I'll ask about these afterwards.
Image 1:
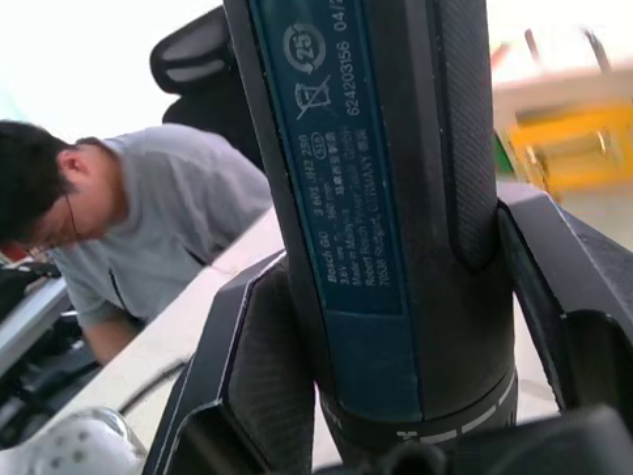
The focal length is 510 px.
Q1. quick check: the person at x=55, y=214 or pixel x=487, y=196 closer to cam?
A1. pixel x=487, y=196

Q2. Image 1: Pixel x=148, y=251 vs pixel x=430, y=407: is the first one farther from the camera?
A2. yes

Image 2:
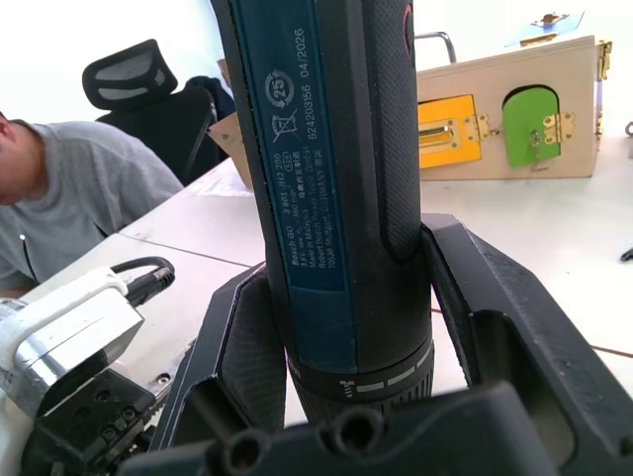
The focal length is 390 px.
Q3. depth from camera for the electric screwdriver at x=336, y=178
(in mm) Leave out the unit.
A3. 65

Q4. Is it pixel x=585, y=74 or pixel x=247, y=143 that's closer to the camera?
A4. pixel x=247, y=143

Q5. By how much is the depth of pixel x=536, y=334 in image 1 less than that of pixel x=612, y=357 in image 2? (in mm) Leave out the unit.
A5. 159

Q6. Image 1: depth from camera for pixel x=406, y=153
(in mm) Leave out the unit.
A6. 61

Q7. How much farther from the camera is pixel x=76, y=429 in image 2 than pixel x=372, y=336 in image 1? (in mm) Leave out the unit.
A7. 63

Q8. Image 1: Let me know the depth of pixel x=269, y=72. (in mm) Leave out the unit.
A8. 61

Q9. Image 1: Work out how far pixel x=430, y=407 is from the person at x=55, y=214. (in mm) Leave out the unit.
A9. 951

